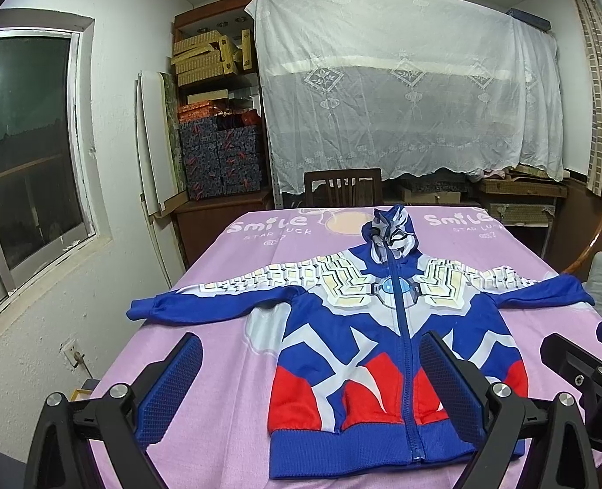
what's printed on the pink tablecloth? white lettering, including "Smile"
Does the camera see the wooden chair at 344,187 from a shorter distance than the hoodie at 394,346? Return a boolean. False
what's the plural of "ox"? oxen
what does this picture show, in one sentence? A colorful hooded jacket laid out with its sleeves spread on a covered table in a room, with robot gripper fingers in front of it.
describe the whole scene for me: A zip-up hooded jacket in blue, white and red is spread out flat on a table with a pinkish-purple cover, with black and blue gripper fingers in the foreground. Behind the table are a wooden chair, a cabinet stacked with boxes and a white sheet hanging over something. There's a window in the white wall on the left.
